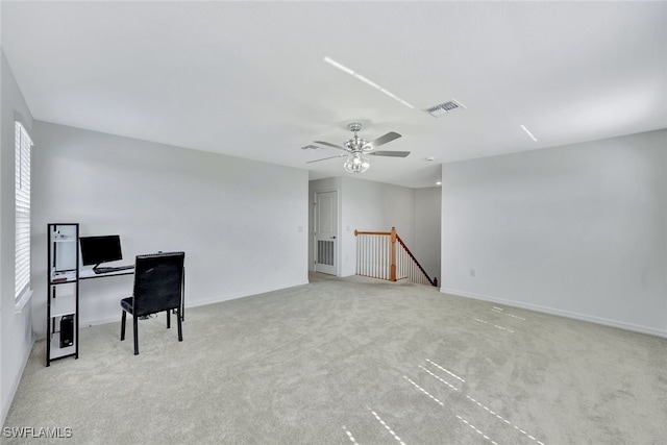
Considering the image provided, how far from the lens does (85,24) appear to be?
1693 mm

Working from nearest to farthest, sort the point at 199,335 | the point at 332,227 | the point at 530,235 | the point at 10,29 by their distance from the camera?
the point at 10,29
the point at 199,335
the point at 530,235
the point at 332,227

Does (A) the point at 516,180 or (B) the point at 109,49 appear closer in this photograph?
(B) the point at 109,49

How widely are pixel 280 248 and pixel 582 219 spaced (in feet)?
16.1

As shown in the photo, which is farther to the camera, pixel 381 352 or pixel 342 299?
pixel 342 299

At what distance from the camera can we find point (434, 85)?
94.0 inches

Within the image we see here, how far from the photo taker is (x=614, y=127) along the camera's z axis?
3416mm

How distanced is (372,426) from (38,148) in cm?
454

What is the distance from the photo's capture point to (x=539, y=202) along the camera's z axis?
4.41 metres

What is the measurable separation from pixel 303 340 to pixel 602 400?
2.63m

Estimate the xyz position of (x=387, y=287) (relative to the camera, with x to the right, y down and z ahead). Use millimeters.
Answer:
(1105, 1330, 5902)

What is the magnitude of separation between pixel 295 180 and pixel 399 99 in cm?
358

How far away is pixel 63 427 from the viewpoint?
188 cm

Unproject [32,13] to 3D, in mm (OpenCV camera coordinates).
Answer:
(-1685, -1174, 1606)

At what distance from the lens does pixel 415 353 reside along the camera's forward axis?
295 cm

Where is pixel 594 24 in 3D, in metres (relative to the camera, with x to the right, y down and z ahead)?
(1.51, -1.15, 1.66)

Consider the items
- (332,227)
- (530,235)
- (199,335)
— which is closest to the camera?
(199,335)

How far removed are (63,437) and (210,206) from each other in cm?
334

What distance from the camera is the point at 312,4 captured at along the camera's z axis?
1.52 meters

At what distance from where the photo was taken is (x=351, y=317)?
13.3ft

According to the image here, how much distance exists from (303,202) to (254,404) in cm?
434

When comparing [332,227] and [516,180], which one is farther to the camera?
[332,227]

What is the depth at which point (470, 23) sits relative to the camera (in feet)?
5.40
